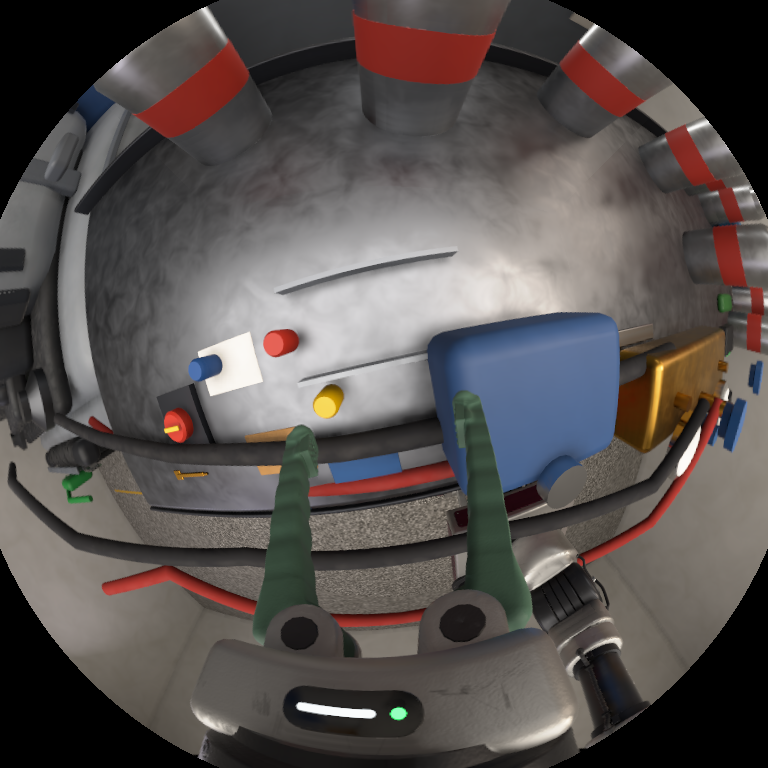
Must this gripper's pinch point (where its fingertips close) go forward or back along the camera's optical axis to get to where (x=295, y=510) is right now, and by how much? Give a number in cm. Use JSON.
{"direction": "back", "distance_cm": 8.7}

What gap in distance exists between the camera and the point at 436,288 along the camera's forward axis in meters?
0.37

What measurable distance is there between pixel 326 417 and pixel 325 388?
0.159 ft

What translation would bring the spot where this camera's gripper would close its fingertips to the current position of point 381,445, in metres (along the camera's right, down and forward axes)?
(-0.003, 0.066, 0.204)

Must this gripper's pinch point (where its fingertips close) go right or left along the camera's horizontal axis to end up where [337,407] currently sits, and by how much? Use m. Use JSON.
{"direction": "left", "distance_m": 0.066}

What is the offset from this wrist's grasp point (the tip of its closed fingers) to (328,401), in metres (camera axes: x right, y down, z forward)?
(-0.078, -0.003, 0.179)

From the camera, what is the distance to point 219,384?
1.316ft

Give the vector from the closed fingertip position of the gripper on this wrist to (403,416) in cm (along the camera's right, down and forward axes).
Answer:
(3.3, 2.7, 25.0)

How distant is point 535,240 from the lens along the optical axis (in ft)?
1.14

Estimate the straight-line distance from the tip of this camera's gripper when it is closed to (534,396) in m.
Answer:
0.19

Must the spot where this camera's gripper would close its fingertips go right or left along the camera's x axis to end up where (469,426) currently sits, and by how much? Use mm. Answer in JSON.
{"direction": "right", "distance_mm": 45}

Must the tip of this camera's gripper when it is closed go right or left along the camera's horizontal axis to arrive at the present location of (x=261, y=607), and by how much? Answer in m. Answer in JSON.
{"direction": "left", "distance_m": 0.031}

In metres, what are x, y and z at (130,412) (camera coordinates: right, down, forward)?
(-0.663, 0.075, 0.416)

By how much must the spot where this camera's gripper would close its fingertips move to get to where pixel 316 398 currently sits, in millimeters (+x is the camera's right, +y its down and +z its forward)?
(-96, -7, 180)

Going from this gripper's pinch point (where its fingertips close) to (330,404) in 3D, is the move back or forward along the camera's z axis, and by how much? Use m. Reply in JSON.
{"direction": "forward", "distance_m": 0.180}

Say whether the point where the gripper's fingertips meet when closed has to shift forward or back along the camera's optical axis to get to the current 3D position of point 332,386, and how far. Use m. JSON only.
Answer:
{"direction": "forward", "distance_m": 0.221}

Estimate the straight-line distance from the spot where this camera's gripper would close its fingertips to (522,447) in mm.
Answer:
196

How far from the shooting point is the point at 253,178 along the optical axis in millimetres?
311

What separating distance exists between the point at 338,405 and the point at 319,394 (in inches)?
1.25

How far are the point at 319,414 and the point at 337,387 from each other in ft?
0.20
